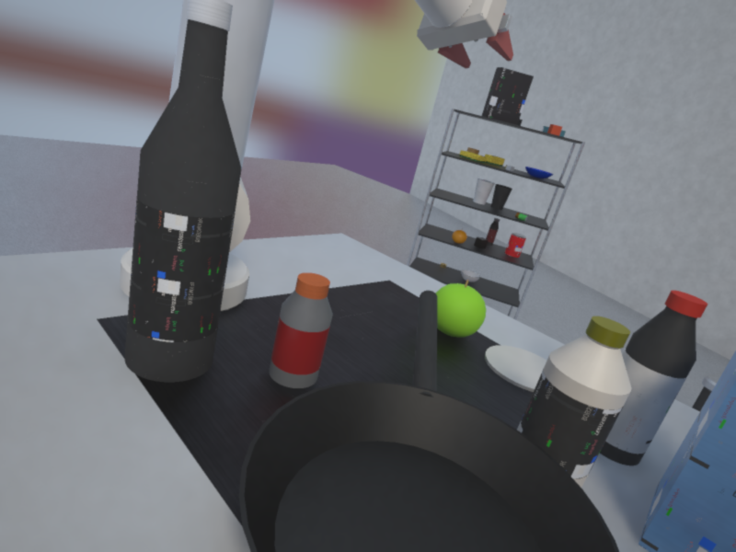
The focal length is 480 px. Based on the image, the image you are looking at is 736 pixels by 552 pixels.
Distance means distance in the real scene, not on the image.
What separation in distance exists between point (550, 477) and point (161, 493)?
10.85 inches

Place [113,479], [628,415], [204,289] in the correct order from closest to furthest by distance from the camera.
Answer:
[113,479] < [204,289] < [628,415]

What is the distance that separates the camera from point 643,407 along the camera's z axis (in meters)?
0.440

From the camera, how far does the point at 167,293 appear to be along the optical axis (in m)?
0.380

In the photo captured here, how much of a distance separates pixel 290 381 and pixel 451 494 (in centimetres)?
17.2

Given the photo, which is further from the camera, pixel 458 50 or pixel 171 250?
pixel 458 50

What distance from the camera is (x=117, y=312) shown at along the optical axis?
0.495 m

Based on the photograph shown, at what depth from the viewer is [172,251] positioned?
368mm

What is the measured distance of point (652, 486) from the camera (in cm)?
44.1

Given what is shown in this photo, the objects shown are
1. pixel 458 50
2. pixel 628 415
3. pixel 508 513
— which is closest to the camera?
pixel 508 513

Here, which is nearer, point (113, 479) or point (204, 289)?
point (113, 479)

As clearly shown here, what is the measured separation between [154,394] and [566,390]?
33.4cm

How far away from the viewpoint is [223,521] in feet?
0.984

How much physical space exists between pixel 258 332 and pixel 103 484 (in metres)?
0.237

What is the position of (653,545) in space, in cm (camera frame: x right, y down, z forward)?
(21.6, 20.3, 36.0)

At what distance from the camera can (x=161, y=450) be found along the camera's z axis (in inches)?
13.40

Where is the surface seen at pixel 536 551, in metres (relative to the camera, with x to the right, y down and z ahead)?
(0.117, 0.192, 0.332)

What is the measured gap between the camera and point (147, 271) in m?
0.376

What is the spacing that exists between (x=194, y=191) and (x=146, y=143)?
5.2 cm

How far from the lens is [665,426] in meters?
0.552

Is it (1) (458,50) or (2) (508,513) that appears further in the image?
(1) (458,50)

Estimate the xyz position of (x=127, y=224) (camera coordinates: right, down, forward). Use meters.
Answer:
(-1.332, -0.288, 2.641)

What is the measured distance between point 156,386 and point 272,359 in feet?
0.333
